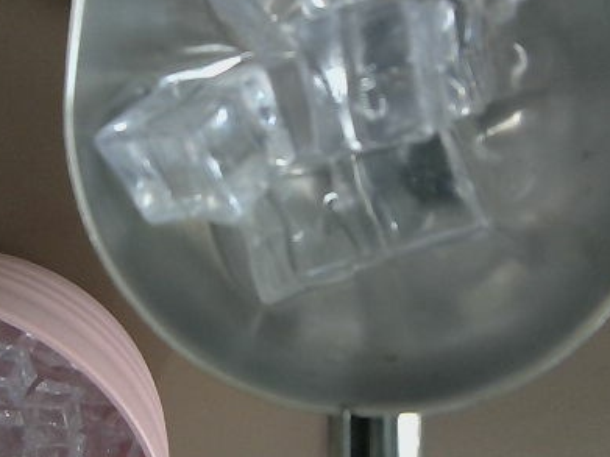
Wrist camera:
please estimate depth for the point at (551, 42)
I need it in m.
Around 0.18 meters.

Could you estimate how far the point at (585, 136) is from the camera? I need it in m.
The camera is 0.18 meters from the point at (585, 136).

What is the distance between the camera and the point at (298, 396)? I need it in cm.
About 13 centimeters from the camera.

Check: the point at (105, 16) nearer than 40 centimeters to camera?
yes

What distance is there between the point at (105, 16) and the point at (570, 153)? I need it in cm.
approx 11 centimeters

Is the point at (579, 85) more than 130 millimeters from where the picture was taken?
yes

